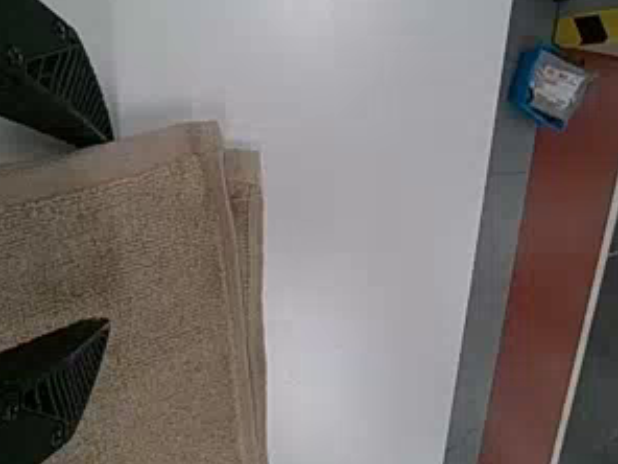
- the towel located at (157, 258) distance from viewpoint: 21 cm
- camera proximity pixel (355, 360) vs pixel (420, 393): pixel (355, 360)
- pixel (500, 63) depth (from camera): 33 cm
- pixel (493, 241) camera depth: 189 cm
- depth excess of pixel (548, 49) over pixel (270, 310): 142 cm
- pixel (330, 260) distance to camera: 28 cm
